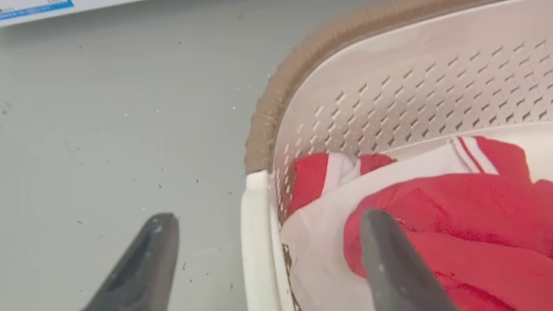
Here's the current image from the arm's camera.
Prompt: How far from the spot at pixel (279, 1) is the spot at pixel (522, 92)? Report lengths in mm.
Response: They're about 210 mm apart.

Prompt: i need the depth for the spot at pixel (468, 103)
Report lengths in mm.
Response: About 296 mm from the camera.

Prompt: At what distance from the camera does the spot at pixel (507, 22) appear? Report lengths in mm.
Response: I'd say 235 mm.

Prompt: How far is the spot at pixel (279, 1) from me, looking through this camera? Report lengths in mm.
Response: 408 mm from the camera.

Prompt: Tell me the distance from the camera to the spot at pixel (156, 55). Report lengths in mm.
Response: It's about 396 mm away.

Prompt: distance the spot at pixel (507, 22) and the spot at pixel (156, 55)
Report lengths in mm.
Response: It's about 269 mm.

